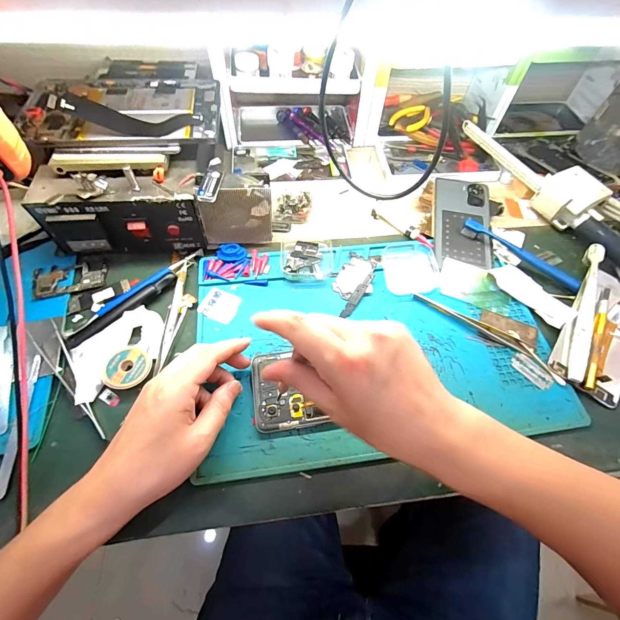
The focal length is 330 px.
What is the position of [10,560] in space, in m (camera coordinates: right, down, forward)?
(-0.188, 0.157, 0.205)

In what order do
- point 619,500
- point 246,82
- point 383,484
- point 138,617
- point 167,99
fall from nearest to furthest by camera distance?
1. point 619,500
2. point 383,484
3. point 167,99
4. point 246,82
5. point 138,617

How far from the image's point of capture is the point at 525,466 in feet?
0.65

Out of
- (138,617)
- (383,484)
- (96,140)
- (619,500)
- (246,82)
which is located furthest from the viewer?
(138,617)

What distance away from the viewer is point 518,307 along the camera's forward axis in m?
0.38

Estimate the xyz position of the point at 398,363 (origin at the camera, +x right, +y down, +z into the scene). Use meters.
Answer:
(0.054, 0.032, 0.199)

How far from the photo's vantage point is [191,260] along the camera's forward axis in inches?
15.51

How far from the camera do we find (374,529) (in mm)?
908

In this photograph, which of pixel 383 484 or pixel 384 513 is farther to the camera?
pixel 384 513

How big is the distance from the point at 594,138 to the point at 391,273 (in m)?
0.40

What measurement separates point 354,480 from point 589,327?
0.30 metres

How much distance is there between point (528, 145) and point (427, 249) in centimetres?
31.2

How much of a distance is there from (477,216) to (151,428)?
17.80 inches

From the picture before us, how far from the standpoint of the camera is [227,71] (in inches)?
16.85

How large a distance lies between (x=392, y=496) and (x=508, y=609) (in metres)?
0.32

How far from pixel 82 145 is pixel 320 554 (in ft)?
1.88

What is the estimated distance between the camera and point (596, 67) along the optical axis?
0.54 meters

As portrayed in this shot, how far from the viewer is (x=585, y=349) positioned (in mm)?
342

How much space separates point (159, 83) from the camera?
0.40 meters

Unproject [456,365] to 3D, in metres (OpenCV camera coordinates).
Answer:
(0.154, 0.059, 0.343)

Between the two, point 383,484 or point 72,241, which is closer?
point 383,484

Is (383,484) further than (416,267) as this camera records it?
No

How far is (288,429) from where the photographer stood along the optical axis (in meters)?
0.30
